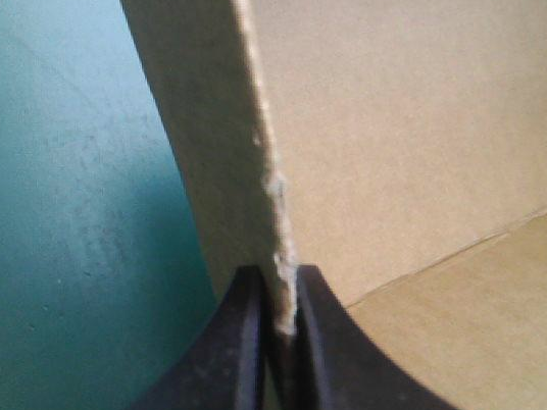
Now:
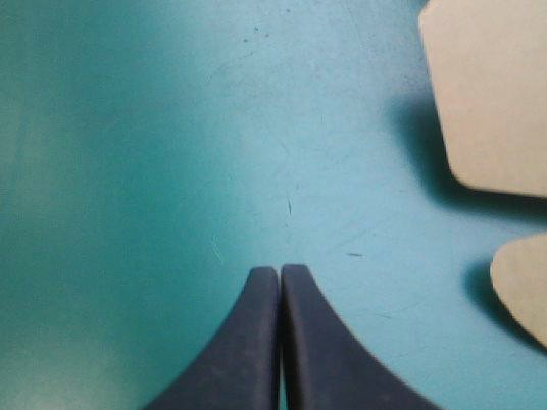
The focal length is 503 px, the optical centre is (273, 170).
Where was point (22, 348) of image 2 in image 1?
out of view
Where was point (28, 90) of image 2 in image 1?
out of view
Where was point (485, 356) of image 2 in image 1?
out of view
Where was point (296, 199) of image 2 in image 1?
out of view
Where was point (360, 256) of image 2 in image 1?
out of view
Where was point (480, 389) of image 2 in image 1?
out of view
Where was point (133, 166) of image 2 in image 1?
out of view
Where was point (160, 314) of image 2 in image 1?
out of view
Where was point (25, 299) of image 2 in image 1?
out of view
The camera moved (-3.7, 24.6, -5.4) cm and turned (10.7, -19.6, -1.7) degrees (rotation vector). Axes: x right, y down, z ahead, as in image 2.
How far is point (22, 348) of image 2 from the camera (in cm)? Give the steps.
Match in image 1: out of view, so can't triangulate
Depth by eye ≈ 30.2 cm
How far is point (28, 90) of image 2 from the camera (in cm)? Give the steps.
Match in image 1: out of view, so can't triangulate
Depth by eye ≈ 37.1 cm
